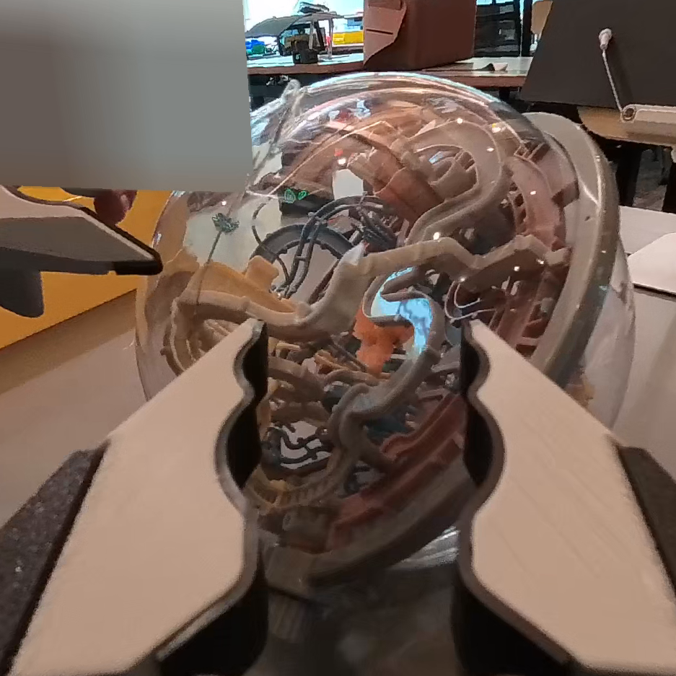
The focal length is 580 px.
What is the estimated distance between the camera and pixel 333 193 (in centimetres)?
18.8

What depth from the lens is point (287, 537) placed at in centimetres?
17.0

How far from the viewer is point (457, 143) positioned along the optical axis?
7.55 inches

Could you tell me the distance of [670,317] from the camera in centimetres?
45.5

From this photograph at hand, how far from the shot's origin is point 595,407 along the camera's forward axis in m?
0.187

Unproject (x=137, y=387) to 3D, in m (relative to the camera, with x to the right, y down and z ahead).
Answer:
(-0.143, 0.039, 0.432)

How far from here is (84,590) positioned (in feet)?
0.231

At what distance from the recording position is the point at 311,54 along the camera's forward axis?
2.733m

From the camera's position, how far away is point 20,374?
0.467 metres

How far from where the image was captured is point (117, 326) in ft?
1.740
